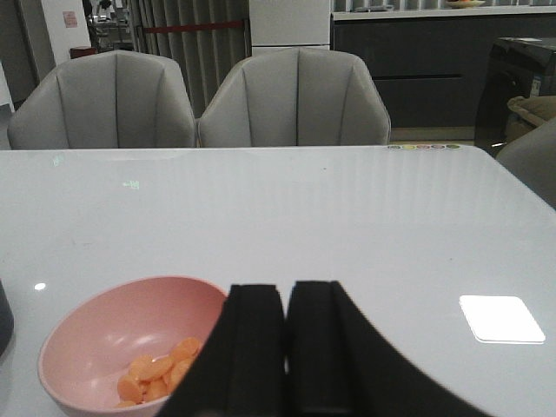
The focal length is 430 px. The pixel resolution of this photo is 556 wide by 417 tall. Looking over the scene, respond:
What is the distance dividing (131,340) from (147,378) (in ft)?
0.162

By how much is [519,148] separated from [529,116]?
0.860 metres

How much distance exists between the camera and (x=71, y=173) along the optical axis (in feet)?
2.557

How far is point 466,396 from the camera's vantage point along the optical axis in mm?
315

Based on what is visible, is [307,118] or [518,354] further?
[307,118]

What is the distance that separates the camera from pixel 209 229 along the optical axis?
56.2cm

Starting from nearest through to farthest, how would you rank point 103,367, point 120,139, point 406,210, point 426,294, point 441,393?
1. point 441,393
2. point 103,367
3. point 426,294
4. point 406,210
5. point 120,139

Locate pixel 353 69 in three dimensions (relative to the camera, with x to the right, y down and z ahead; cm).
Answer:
(19.5, -32.4, 108.1)

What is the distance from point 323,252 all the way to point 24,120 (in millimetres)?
951

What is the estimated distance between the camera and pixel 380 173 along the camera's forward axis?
720mm

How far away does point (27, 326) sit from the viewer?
1.310 ft

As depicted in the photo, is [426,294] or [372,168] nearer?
[426,294]

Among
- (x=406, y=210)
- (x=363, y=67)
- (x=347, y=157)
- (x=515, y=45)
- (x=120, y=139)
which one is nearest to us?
(x=406, y=210)

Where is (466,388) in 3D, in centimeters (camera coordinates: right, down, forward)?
(14.2, 14.1, 32.0)

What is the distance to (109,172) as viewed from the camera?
77.7cm

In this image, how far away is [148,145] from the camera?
1.175m

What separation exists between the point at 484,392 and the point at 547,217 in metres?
0.331

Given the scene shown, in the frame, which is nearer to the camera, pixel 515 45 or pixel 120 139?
pixel 120 139

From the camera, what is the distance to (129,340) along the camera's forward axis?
0.352m

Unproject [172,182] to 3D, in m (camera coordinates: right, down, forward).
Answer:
(-0.174, -0.028, 0.720)

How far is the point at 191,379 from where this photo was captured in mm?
78

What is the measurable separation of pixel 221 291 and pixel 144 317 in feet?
0.242

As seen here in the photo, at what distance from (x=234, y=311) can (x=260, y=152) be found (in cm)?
75.5
